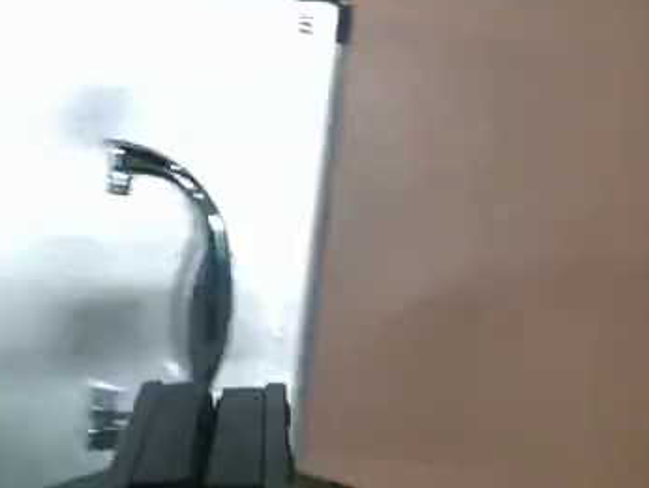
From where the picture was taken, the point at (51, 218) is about 0.292 m away.
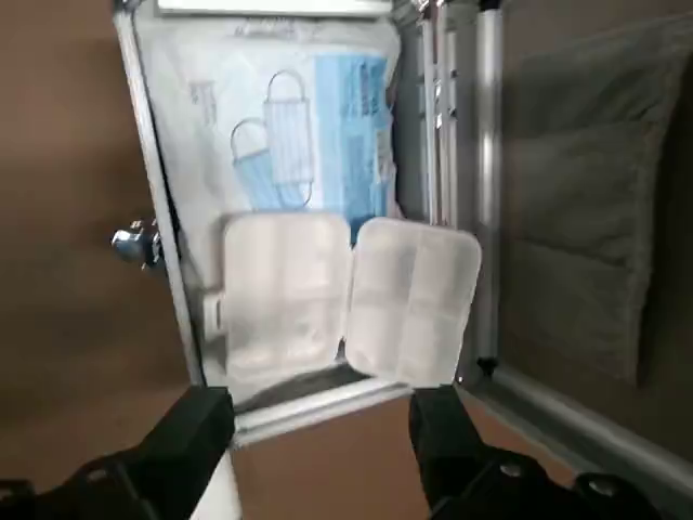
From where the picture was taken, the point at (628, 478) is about 0.203 m away.
